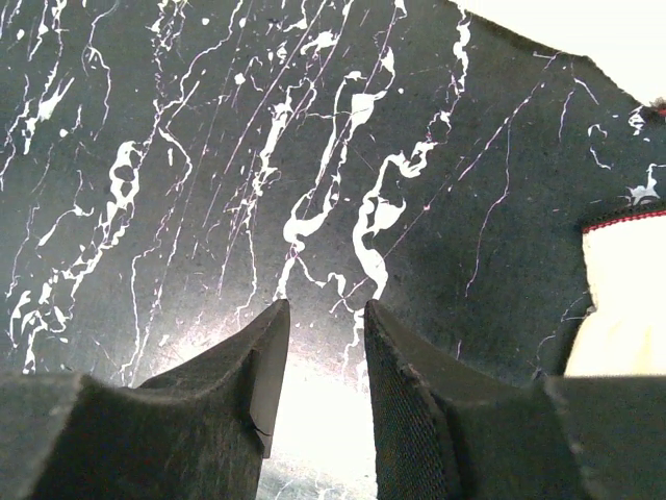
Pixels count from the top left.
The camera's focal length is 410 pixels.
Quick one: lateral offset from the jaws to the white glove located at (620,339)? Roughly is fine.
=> right 0.13 m
